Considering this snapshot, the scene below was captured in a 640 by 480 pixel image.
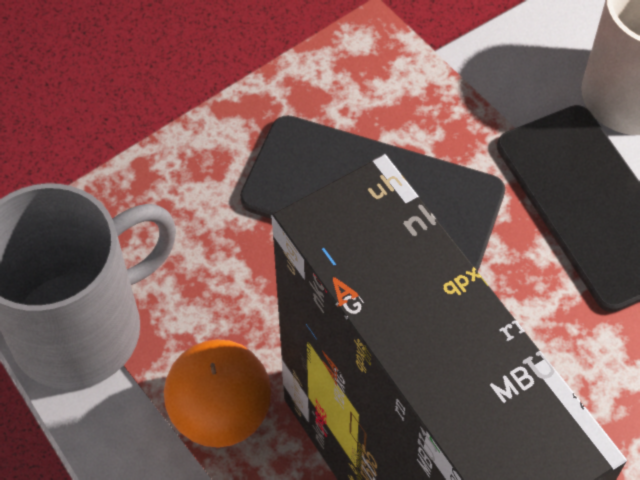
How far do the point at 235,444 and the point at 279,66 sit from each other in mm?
278

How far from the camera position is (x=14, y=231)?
2.418ft

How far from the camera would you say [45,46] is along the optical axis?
1.68 metres

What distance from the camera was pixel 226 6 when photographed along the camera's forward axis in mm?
1718

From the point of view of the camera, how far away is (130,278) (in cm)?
77.0

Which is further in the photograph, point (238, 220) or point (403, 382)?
point (238, 220)

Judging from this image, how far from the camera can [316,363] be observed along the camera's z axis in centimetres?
64.1

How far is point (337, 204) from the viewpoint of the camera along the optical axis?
0.58 m

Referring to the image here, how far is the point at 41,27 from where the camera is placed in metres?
1.70

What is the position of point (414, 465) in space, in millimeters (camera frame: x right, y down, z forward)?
(42, 100, 569)

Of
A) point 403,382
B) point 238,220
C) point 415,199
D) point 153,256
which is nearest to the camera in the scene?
point 403,382

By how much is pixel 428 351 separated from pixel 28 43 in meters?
1.26

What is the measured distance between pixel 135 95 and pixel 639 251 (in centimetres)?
96.7

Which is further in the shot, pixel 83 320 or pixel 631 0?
pixel 631 0

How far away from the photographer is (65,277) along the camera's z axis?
2.621 feet

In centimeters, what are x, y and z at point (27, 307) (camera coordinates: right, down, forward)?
(-15.4, 3.6, 67.7)

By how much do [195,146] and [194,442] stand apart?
0.21 meters

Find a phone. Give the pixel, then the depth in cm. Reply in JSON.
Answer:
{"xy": [582, 199], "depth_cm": 82.2}
